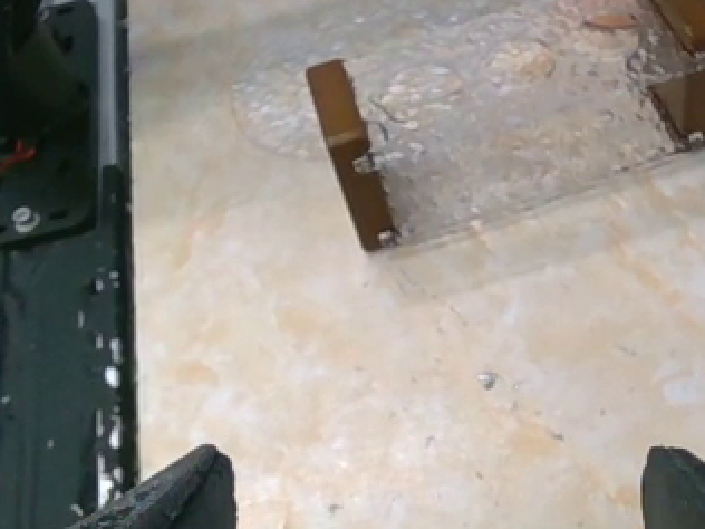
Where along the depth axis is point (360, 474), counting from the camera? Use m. 0.423 meters
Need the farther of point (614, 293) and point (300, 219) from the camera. Point (300, 219)
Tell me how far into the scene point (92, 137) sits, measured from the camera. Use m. 0.584 meters
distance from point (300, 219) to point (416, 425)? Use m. 0.142 meters
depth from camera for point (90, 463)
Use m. 0.456 meters
